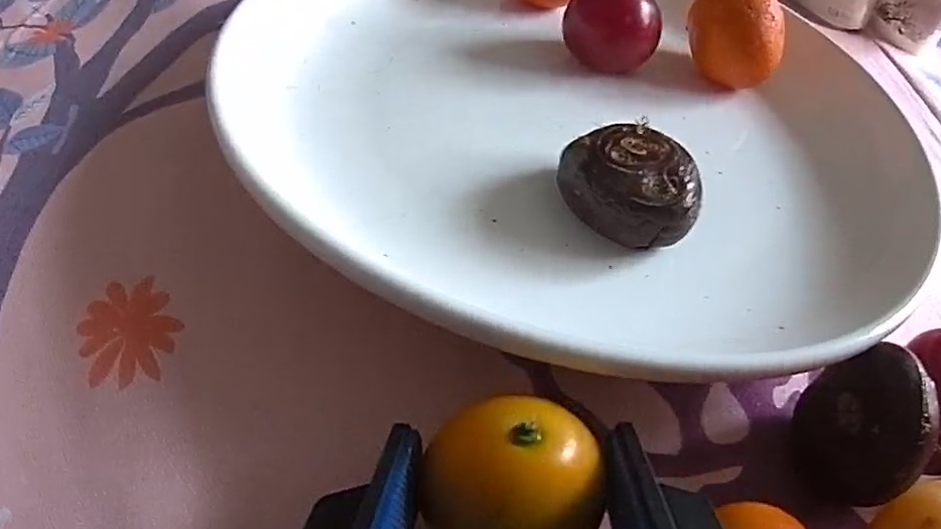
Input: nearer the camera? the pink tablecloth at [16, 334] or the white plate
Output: pink tablecloth
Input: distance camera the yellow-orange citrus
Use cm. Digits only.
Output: 10.1
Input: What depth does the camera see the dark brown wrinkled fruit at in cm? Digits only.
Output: 16.1
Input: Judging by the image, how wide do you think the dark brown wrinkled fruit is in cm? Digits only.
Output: 4.2
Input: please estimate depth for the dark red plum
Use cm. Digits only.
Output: 21.3
